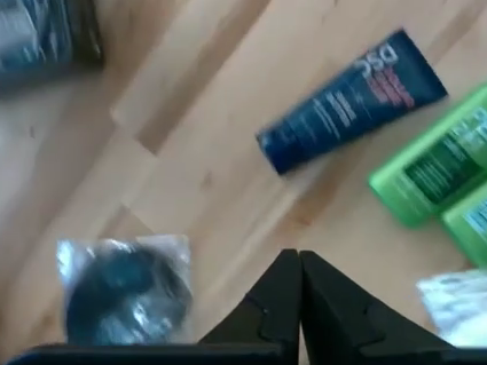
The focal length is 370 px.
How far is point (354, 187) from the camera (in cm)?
22.1
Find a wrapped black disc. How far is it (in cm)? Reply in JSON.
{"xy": [127, 288], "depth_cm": 24.7}
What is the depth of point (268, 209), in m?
0.231
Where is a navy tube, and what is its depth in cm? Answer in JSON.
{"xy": [351, 102], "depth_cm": 19.8}
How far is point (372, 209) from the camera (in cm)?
22.0
